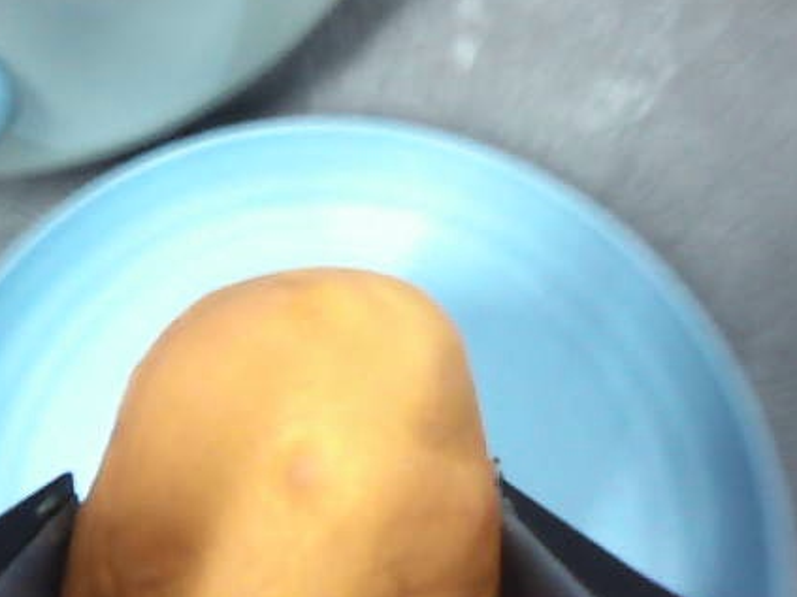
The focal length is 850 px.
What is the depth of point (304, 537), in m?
0.090
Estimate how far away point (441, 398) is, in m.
0.104
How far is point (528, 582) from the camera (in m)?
0.107
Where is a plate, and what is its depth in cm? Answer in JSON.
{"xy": [624, 419], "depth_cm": 21.0}
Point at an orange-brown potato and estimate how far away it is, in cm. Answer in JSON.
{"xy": [285, 547], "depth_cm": 9.0}
